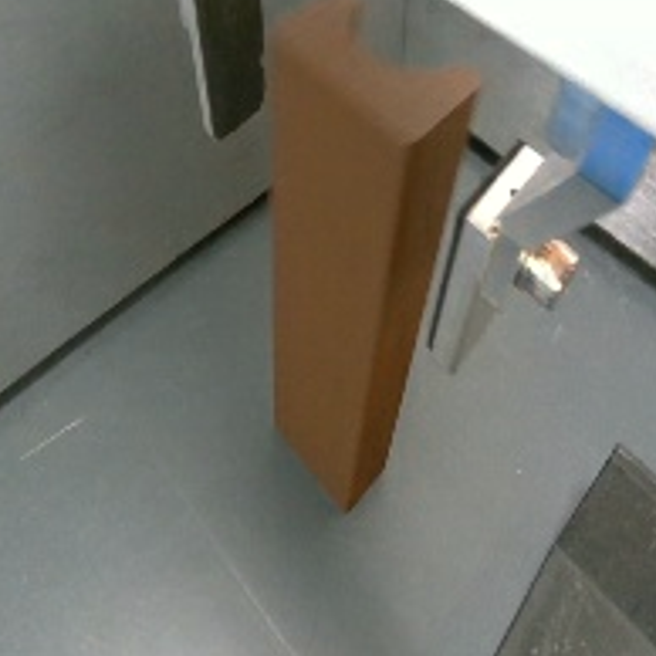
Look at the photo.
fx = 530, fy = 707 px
What distance is the spot at pixel column 224, row 295 from the camera at? Give it in cm.
approx. 28.4cm
Please report the distance between the lens and the spot at pixel column 370, row 35. Give it in cm.
approx. 35.4cm
Range to the spot at pixel column 333, row 177? Give it in cm.
approx. 13.9cm
